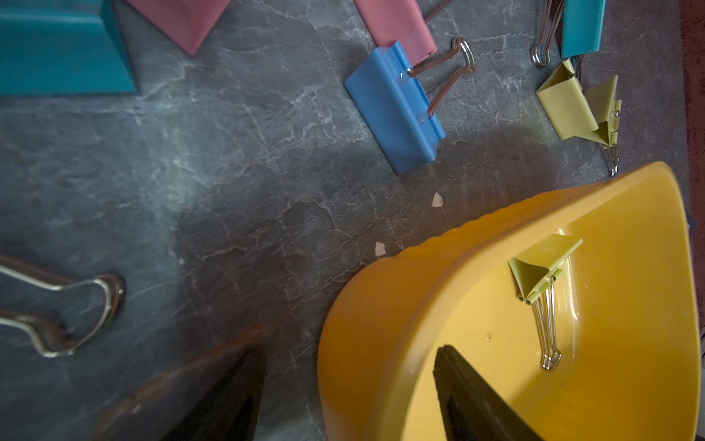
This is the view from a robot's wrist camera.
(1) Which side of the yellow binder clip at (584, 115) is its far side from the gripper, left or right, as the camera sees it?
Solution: right
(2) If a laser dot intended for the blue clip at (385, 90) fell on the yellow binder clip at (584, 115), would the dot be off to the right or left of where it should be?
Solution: right
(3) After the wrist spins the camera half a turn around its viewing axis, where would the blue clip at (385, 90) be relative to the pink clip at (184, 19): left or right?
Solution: left
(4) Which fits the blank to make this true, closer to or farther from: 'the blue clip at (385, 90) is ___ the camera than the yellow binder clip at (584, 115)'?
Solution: closer to
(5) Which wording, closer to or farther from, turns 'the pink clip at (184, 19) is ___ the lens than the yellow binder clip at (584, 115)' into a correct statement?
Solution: closer to
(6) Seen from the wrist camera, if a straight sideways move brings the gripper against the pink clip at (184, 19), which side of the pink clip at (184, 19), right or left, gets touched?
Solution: right
